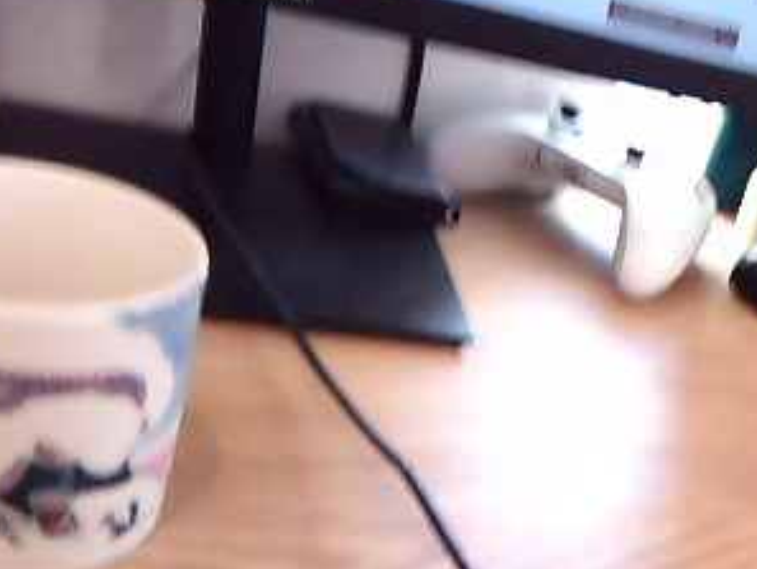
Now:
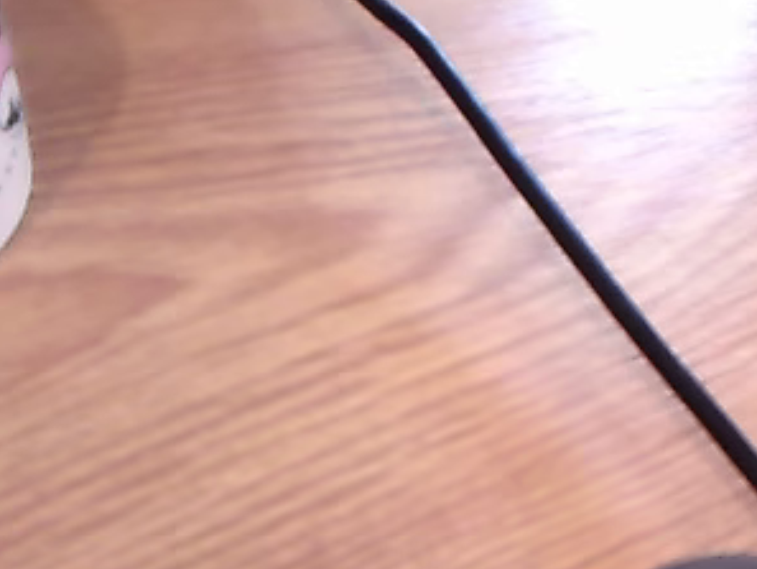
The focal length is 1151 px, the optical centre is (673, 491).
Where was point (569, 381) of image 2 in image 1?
out of view
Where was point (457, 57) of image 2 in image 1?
[423, 479]
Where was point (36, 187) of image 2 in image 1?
[162, 515]
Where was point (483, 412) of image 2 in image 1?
out of view
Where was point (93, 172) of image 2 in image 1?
[192, 513]
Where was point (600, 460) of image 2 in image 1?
out of view
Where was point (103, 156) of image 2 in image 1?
[199, 505]
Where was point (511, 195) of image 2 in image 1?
[440, 556]
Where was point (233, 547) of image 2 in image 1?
out of view
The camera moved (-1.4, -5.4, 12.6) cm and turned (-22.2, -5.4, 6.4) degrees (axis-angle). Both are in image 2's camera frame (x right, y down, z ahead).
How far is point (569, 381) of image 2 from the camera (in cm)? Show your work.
Match in image 1: out of view, so can't triangulate
Estimated depth: about 18.5 cm
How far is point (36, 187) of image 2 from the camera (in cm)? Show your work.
Match in image 1: (162, 515)
Lens distortion: small
With the camera's turn undone = (162, 515) rotated by (22.2, 5.4, -6.4) degrees = (242, 112)
Shift in x = 242 - 36 = 206 px
Pixels from centre = 242 - 673 = -431 px
Depth = (focal length * move right - pixels from centre * move ahead) / shift = (1151 * (-1.4) - (-431) * 12.6) / 206 = (-1611.4 - (-5430.6)) / 206 = 3819.2 / 206 = 18.5 cm
